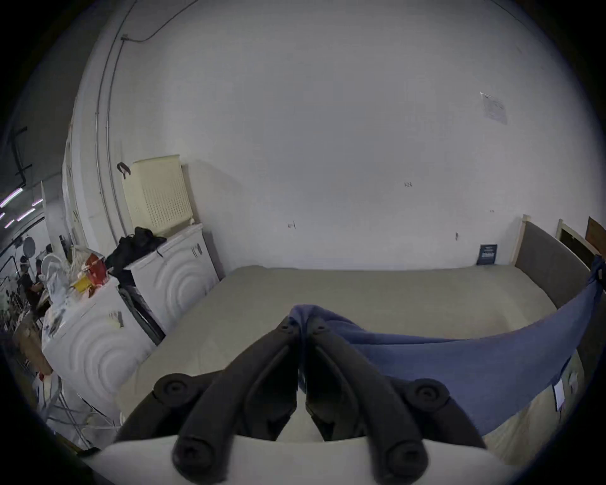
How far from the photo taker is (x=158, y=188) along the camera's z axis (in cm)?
78.0

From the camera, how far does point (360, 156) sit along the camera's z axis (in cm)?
77.4

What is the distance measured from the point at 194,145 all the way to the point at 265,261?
3.107ft

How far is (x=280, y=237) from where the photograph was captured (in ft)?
3.504

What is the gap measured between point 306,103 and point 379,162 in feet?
1.545

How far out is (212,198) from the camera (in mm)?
1075

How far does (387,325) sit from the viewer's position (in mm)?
588

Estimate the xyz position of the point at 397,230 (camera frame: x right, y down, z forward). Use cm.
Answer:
(50.1, -7.0, 87.3)

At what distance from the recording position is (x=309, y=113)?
73.8 cm

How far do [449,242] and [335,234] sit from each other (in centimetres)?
68.6

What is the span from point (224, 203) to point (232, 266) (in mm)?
478

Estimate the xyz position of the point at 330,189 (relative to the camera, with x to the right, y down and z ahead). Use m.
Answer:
(0.138, -0.275, 0.881)

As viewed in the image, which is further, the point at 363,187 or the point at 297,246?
the point at 297,246

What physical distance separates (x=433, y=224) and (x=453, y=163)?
35.3 centimetres

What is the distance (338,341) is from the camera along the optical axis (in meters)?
0.079

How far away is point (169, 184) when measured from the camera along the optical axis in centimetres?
85.5

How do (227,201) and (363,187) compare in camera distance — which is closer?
(363,187)

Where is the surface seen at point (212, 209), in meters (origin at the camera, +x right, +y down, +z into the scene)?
(-0.622, -0.234, 1.110)

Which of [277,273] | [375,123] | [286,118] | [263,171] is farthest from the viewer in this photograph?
[277,273]

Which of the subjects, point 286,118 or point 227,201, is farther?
point 227,201

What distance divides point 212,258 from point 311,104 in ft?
4.127

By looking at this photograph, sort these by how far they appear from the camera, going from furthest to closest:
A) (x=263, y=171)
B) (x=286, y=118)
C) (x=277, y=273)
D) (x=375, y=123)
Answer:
(x=277, y=273), (x=263, y=171), (x=286, y=118), (x=375, y=123)

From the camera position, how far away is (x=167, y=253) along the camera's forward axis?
77.9cm
